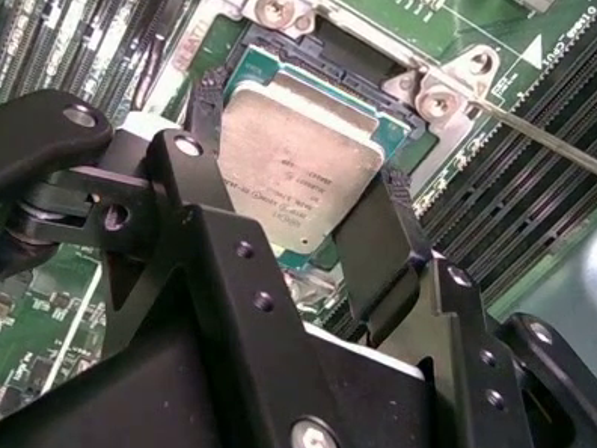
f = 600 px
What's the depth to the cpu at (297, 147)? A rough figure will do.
14 centimetres

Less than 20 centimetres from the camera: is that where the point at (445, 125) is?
Yes

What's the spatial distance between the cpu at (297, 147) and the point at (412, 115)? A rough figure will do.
3 centimetres

